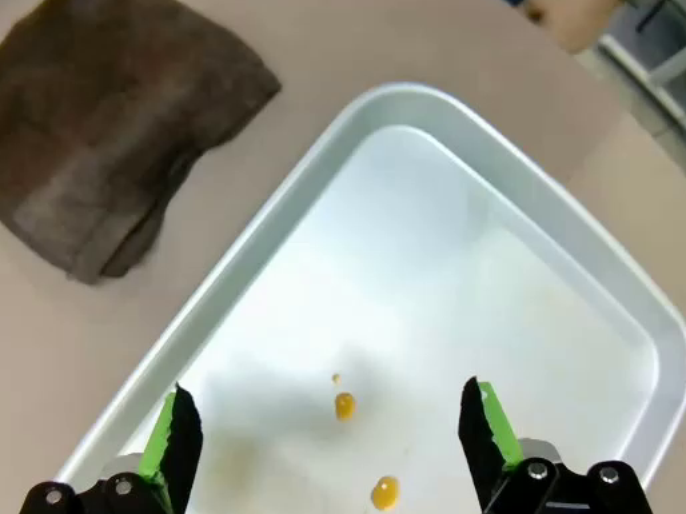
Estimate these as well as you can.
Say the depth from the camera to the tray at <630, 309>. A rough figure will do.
~29 centimeters
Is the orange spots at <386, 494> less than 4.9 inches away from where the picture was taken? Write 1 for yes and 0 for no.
0
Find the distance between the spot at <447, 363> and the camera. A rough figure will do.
~26 centimeters
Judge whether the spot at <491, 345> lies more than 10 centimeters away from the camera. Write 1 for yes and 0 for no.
1
